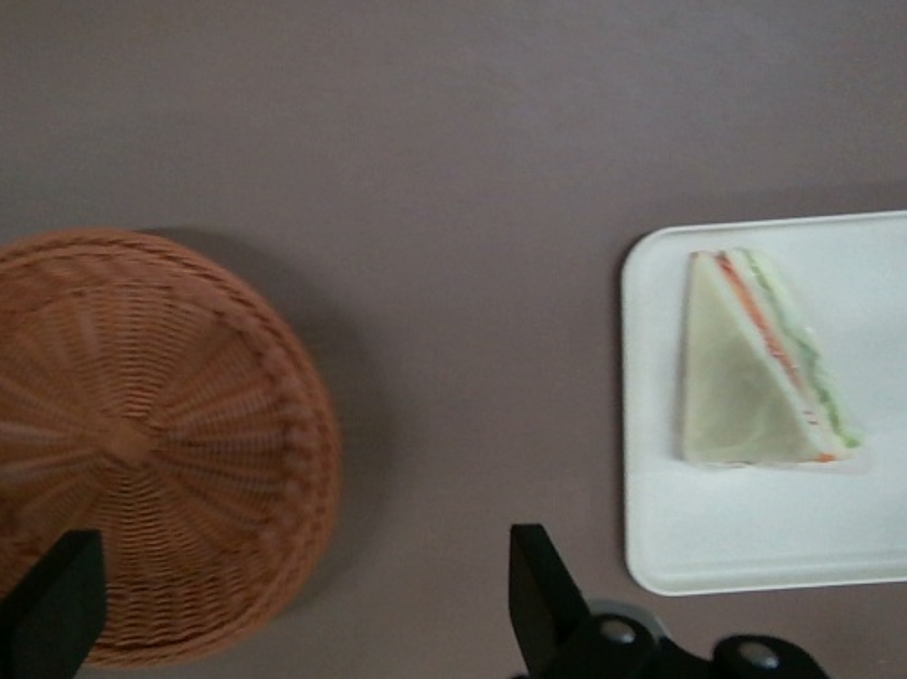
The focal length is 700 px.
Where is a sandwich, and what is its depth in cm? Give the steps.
Location: (754, 364)
Edges: (771, 263), (771, 465)
Apparent size = 465 - 263 = 202 px
Actual size ≈ 14.2 cm
Depth = focal length × actual size / apparent size = 700 × 14.2 / 202 = 49.2 cm
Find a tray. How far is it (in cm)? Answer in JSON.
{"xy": [823, 537], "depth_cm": 49.8}
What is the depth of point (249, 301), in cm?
42.1
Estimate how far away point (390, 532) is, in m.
0.504
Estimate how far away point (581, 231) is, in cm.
46.3
